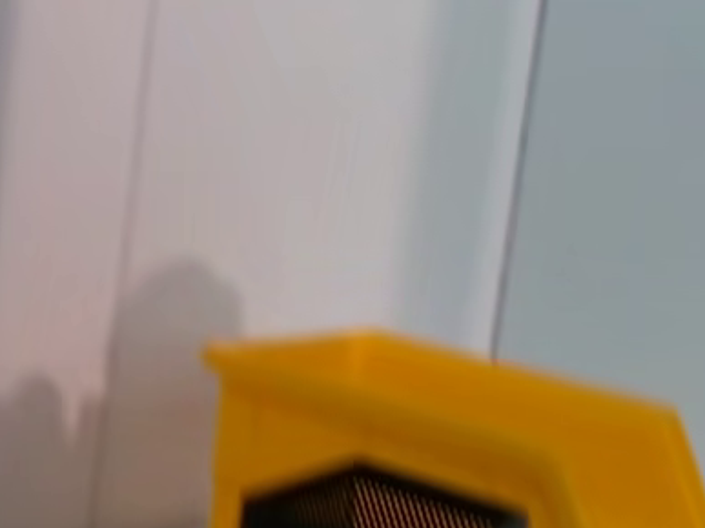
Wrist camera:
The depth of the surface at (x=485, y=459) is 43 cm.
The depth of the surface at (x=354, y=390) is 47 cm.
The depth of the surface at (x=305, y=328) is 69 cm.
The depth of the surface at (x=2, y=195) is 50 cm.
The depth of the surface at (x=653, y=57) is 81 cm.
